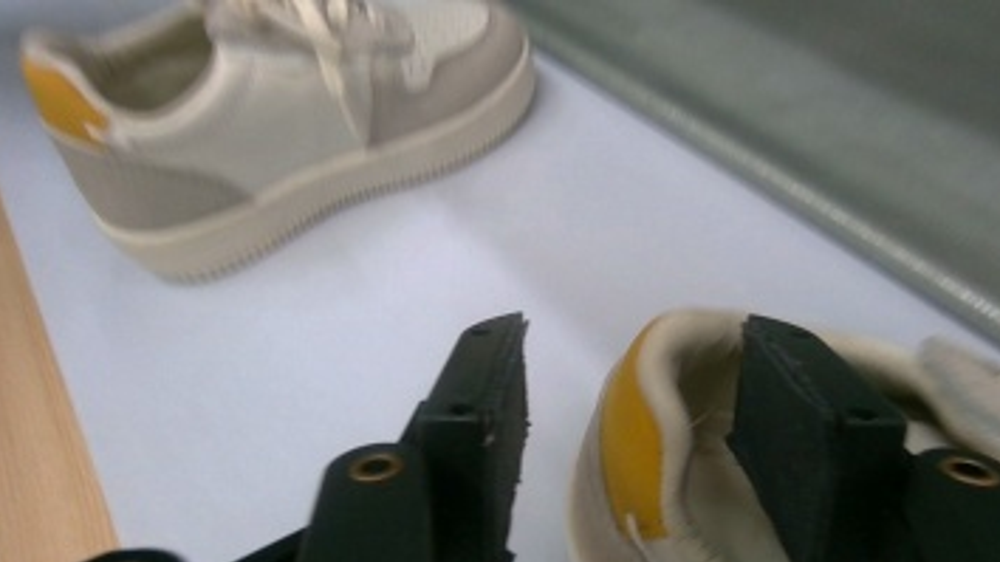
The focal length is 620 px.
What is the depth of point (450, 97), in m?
0.210
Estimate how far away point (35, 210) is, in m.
0.234
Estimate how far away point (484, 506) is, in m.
0.076
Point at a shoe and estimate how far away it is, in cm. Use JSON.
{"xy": [241, 111], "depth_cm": 17.5}
